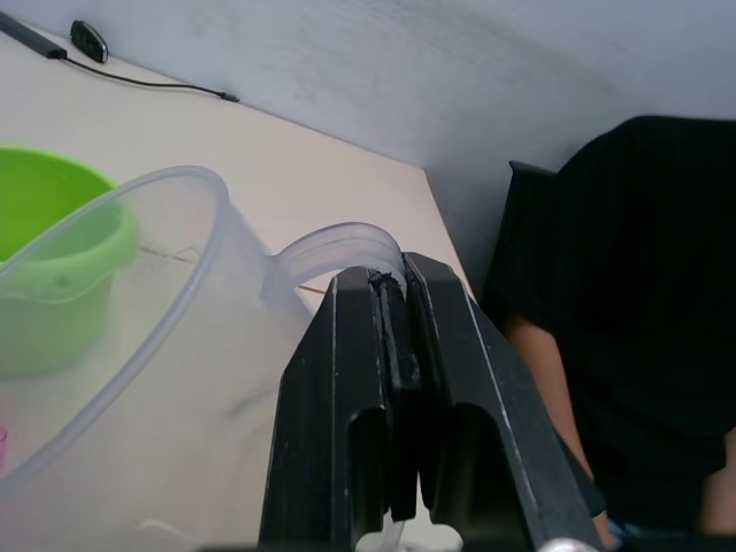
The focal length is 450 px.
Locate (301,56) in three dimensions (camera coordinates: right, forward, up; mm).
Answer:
(-101, 681, 327)

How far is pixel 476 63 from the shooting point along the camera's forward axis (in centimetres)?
70.5

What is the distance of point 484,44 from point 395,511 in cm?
75.6

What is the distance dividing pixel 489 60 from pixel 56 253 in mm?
698

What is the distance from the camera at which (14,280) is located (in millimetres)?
165

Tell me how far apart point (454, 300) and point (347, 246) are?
3.1cm

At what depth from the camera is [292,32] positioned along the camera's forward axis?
660 millimetres

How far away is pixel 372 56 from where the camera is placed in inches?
27.06

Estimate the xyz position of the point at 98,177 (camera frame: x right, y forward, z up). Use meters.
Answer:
(-0.171, 0.281, 0.060)

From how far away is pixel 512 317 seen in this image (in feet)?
2.219

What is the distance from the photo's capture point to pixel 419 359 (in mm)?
65

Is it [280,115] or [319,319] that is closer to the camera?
[319,319]

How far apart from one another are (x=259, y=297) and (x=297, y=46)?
67.1cm

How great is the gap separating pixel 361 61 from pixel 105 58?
1.197 ft

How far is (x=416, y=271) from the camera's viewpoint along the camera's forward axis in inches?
3.11

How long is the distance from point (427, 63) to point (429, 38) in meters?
0.036

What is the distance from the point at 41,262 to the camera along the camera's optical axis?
0.527 feet

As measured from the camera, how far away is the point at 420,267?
0.081m

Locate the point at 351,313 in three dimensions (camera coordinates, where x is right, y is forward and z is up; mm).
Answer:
(-3, 68, -6)

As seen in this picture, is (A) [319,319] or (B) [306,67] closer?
(A) [319,319]
